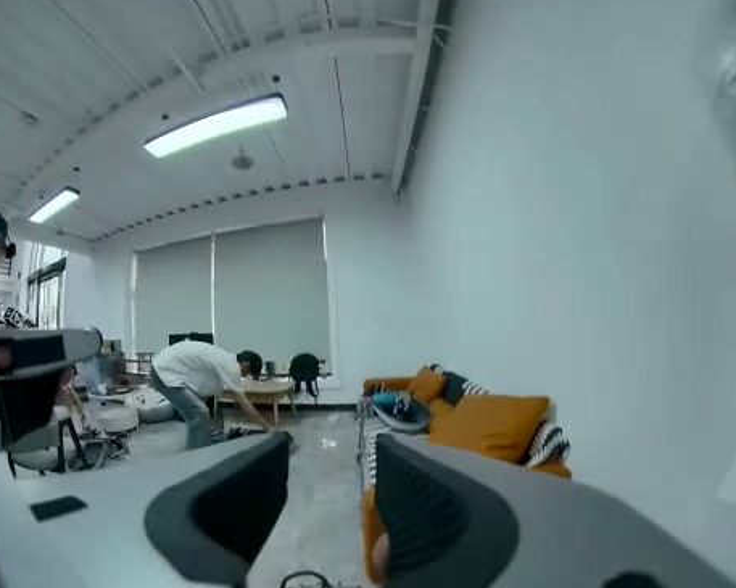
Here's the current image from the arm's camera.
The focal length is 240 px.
Input: What depth would a depth sensor at the camera report for the surface at (496, 194) (feet)?
Output: About 3.7 feet.
Input: depth from camera for the surface at (549, 258)
[feet]
Output: About 2.7 feet.
Input: is the surface at (318, 509) behind the surface at (271, 126) depth-wise
Write 1 for yes and 0 for no.
Output: 0
Input: Say the depth of the surface at (368, 273). [feet]
Output: About 10.3 feet.
